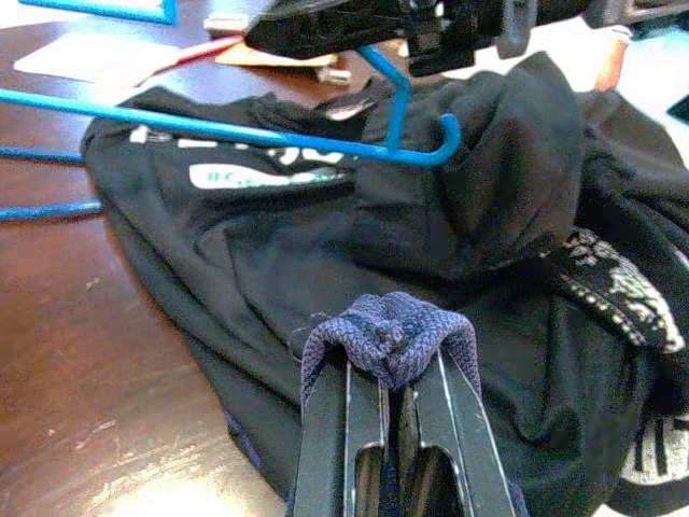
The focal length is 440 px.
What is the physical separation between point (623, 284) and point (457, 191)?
0.103 meters

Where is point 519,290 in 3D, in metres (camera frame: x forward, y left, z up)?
(0.247, -0.098, -0.018)

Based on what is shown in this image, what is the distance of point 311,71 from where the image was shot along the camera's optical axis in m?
0.479

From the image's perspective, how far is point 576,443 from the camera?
20.1 centimetres

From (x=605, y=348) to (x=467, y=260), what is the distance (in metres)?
0.083

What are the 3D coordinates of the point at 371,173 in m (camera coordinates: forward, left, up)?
(0.277, -0.016, 0.053)

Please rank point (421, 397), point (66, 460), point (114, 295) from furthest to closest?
point (114, 295) → point (66, 460) → point (421, 397)

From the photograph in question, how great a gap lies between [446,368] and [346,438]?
24 millimetres

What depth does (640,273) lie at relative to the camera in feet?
0.785

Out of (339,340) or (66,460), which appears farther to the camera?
(66,460)

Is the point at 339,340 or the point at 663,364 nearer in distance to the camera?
the point at 339,340

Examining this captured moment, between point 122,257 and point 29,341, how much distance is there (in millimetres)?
68

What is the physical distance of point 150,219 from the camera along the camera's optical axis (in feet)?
0.885

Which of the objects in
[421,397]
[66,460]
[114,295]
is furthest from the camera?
[114,295]

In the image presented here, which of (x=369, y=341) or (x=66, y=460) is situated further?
(x=66, y=460)

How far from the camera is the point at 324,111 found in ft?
1.280

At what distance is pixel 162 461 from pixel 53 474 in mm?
44

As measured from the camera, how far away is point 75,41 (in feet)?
1.585

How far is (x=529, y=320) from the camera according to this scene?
0.773ft

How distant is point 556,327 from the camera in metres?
0.229

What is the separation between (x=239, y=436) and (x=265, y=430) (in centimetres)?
1.2

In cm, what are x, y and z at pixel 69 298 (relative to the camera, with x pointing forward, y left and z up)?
(25.1, 15.9, -2.4)

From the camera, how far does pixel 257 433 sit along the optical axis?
0.193 meters
